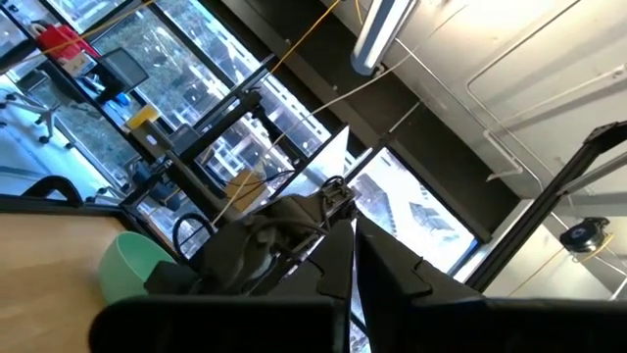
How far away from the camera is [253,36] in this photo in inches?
141.32

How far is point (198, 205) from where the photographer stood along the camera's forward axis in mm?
1120

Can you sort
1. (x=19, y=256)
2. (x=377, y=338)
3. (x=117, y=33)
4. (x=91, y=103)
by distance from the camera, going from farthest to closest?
(x=117, y=33) → (x=91, y=103) → (x=19, y=256) → (x=377, y=338)

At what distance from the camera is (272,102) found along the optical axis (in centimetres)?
353.0

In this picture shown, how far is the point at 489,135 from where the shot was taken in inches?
121.39

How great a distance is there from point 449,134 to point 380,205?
1098 millimetres

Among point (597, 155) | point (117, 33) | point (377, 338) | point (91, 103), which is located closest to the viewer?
point (377, 338)

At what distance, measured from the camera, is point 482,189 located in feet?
11.440

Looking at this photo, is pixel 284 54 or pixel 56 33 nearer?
pixel 56 33

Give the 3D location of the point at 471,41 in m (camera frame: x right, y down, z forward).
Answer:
(1.253, -1.115, 2.540)

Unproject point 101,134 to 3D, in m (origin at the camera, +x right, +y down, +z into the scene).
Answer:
(-2.234, -0.467, 3.264)

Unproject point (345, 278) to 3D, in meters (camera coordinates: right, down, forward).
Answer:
(0.006, 0.020, 0.066)

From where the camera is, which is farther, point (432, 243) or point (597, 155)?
point (432, 243)

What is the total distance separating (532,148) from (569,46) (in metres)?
1.096

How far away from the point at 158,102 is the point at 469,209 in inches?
142.30

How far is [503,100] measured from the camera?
275.2cm

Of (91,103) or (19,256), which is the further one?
(91,103)

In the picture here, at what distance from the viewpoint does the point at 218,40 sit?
3571 millimetres

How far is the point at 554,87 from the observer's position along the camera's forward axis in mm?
2343

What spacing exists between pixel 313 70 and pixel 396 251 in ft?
11.945

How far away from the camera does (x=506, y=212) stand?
3.477 metres

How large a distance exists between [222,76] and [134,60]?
0.929m

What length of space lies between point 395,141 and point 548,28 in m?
1.671
